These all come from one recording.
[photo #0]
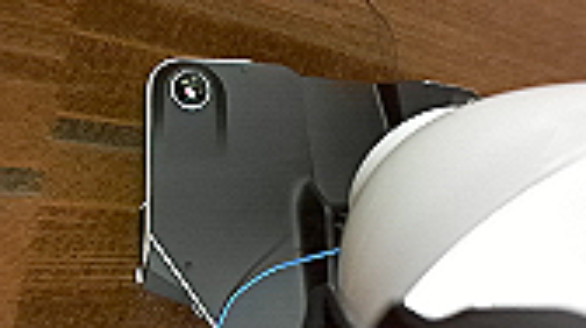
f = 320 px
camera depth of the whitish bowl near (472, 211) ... 11.3 cm
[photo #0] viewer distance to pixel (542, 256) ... 13.5 cm
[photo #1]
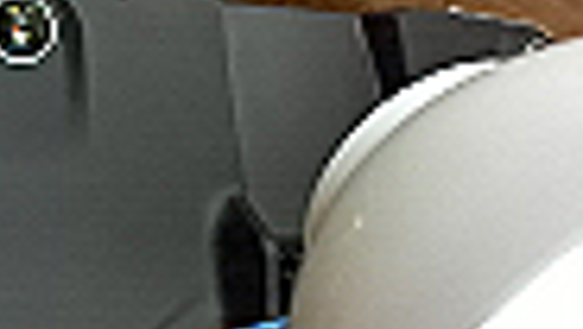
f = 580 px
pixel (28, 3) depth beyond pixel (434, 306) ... 25.1 cm
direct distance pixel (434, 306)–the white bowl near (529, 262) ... 2.6 cm
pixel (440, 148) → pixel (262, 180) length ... 30.5 cm
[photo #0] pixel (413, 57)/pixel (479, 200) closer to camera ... Pixel (479, 200)
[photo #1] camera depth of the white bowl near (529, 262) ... 15.0 cm
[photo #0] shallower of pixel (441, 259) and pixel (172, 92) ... Pixel (441, 259)
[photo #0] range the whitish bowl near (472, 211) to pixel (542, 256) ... 5.3 cm
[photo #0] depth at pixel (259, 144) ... 46.1 cm
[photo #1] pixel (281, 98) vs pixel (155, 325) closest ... Pixel (155, 325)
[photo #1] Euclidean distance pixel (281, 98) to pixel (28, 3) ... 22.5 cm
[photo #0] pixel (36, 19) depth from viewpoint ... 60.9 cm
